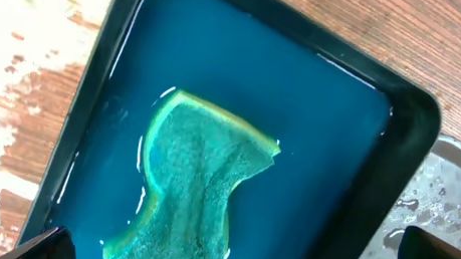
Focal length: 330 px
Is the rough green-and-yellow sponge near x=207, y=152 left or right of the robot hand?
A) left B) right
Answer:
A)
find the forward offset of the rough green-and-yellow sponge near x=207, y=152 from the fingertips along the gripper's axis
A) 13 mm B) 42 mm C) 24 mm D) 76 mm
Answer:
D)
